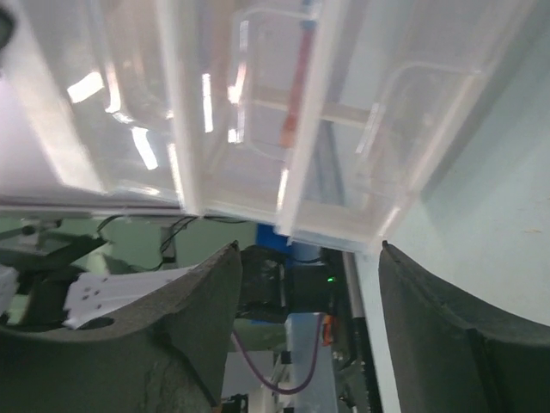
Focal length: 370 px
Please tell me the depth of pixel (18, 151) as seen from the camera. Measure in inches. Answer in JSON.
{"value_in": 27.9}

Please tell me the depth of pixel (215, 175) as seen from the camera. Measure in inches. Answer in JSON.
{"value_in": 9.1}

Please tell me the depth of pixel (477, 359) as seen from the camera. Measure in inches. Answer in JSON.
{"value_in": 2.3}

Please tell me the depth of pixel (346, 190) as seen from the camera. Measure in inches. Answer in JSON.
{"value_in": 8.8}

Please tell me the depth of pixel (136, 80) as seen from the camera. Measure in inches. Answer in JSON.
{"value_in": 8.0}

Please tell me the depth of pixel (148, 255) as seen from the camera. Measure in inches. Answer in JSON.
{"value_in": 36.2}

